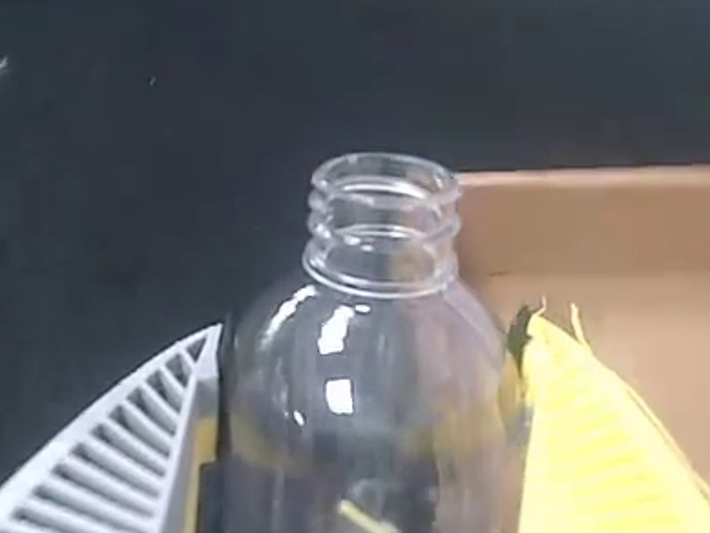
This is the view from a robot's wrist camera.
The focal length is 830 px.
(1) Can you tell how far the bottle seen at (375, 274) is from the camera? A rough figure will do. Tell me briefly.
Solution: Depth: 4 inches.
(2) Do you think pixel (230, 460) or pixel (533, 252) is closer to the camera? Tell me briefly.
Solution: pixel (230, 460)
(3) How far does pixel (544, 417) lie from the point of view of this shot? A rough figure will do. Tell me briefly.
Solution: Pixel (544, 417) sits about 4 inches away.
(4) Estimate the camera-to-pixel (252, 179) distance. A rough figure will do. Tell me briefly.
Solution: It's about 14 inches away.
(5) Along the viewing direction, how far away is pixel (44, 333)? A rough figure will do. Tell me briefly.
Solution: Roughly 12 inches.
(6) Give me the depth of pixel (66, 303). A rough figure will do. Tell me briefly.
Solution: Looks like 12 inches.
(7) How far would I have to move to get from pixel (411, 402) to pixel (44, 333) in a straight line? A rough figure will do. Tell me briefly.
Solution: roughly 9 inches
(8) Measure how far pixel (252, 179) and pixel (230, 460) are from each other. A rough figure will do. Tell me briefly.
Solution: Around 10 inches.
